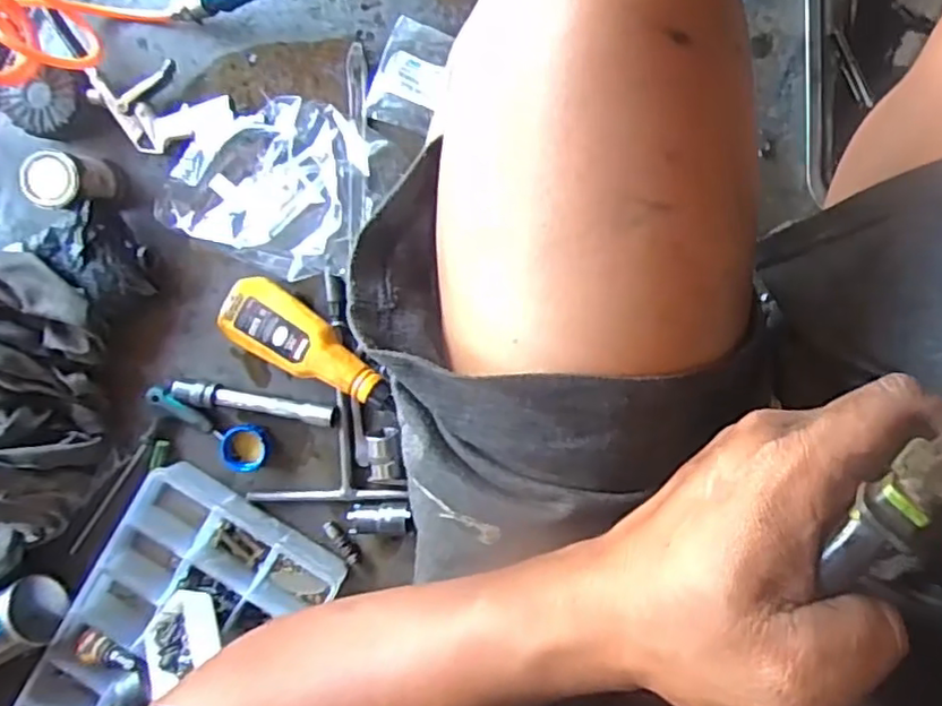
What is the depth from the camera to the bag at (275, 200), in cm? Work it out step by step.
Edge pixels: (155, 200), (369, 200)
Real size across the view ≈ 19.1 cm
Size in the image = 369 - 155 = 214 px
Focal length ≈ 700 px
Depth = focal length * real size / size in the image = 700 * 19.1 / 214 = 62.5 cm
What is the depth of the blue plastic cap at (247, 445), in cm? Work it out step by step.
Edge pixels: (219, 448), (270, 448)
Real size across the view ≈ 4.7 cm
Size in the image = 270 - 219 = 51 px
Depth = focal length * real size / size in the image = 700 * 4.7 / 51 = 64.5 cm
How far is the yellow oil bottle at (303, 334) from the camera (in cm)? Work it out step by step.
Edge pixels: (219, 310), (391, 399)
Real size across the view ≈ 17.3 cm
Size in the image = sqrt((391 - 219)^2 + (399 - 310)^2) = 194 px
Depth = focal length * real size / size in the image = 700 * 17.3 / 194 = 62.4 cm
